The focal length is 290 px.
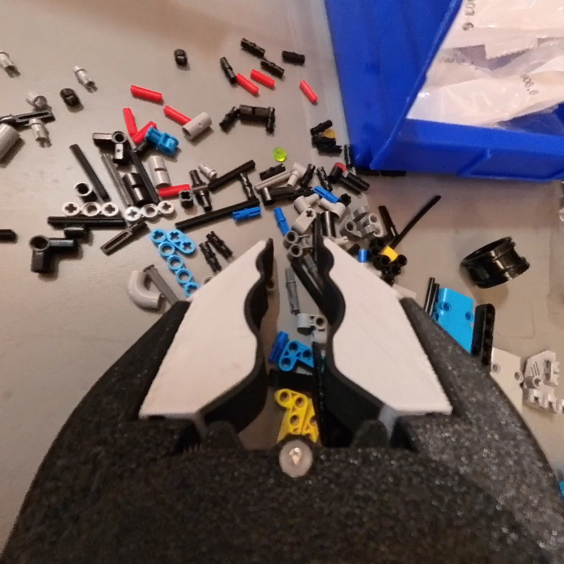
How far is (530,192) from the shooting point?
22.0 centimetres

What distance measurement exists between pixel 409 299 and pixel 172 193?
0.422 ft

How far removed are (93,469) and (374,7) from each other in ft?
0.706

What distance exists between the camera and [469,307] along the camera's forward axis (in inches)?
6.87

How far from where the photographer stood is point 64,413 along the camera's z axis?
13.0 cm

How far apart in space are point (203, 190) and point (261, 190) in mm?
31

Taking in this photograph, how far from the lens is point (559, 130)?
201 millimetres

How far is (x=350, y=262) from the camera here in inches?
4.37

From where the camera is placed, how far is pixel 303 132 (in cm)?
18.7

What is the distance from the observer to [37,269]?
5.25 inches

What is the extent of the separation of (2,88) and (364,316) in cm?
20.7

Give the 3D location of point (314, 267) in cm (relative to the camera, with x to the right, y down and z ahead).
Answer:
(2.0, -0.9, 16.2)

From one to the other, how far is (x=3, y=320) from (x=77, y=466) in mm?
110

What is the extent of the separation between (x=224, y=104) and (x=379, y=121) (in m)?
0.095

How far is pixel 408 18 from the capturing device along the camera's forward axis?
0.380 ft

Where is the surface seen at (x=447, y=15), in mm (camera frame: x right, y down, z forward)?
(57, -92, 93)

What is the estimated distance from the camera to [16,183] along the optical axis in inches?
5.69

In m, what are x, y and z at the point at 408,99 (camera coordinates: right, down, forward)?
(0.054, -0.078, 0.118)
